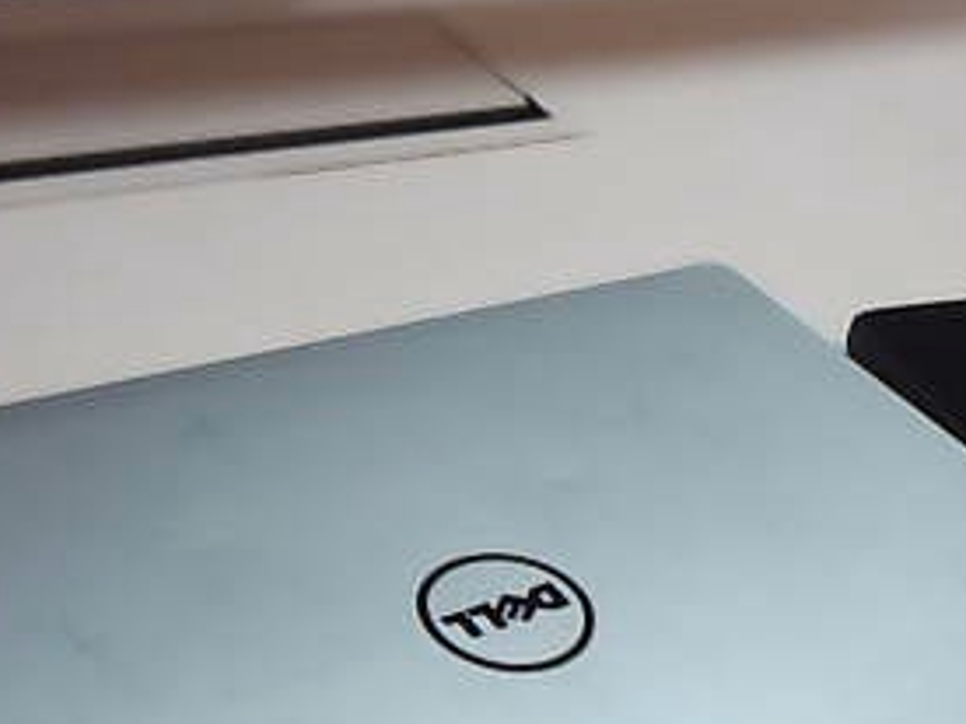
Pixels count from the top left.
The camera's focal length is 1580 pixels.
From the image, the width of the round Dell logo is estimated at 1.6 inches.
